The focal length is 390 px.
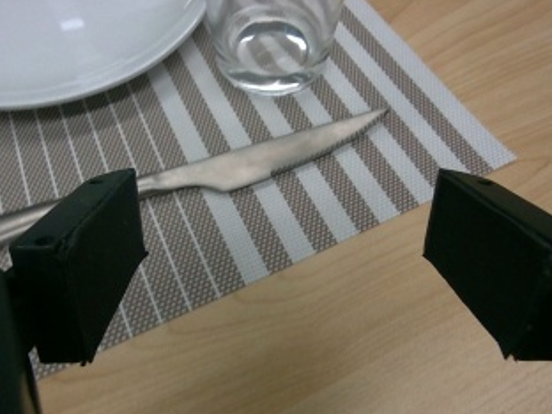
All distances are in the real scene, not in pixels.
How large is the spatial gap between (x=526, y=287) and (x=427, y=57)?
7.63 inches

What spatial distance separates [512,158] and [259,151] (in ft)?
0.427

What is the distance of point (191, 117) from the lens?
20.4 cm

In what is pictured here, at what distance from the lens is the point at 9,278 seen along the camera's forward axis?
0.226ft

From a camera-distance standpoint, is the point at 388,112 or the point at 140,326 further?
the point at 388,112

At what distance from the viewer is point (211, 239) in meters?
0.172

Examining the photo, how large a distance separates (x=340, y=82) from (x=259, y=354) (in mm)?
153

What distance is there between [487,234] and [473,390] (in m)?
0.097

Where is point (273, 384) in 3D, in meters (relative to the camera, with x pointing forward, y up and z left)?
(0.148, -0.068, 0.001)

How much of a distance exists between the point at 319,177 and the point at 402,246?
50 millimetres

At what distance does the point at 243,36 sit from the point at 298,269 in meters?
0.110

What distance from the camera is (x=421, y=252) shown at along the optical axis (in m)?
0.175

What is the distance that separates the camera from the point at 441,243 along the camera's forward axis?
3.99 inches

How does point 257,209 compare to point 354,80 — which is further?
point 354,80

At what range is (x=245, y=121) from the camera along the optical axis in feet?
0.669

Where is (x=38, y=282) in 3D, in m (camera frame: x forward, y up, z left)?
(0.069, -0.014, 0.044)

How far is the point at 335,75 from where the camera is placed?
223 millimetres

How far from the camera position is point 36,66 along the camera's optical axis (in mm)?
215

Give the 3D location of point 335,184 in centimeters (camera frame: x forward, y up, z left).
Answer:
(18.8, 1.1, -2.9)

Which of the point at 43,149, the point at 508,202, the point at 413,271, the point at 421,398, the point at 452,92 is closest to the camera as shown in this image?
the point at 508,202

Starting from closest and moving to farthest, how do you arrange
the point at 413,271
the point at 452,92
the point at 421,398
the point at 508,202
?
the point at 508,202 → the point at 421,398 → the point at 413,271 → the point at 452,92

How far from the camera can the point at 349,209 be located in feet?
0.600
